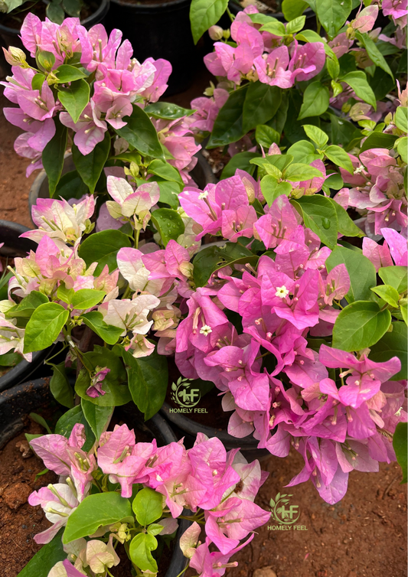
Is the separation between the light green leaf seen at 96,514 and the camera under 300 mm?
Answer: no
How much distance separates the camera from the green leaf seen at 55,155? Give it in millimeters.
Answer: 692 mm
what is distance of the dark green leaf seen at 92,161 to the camera
Give it in millimeters.
Answer: 689 mm
How far are the light green leaf seen at 96,514 and the green leaf seen at 55,155 from each other? Give it in millimeters.
Answer: 357 mm
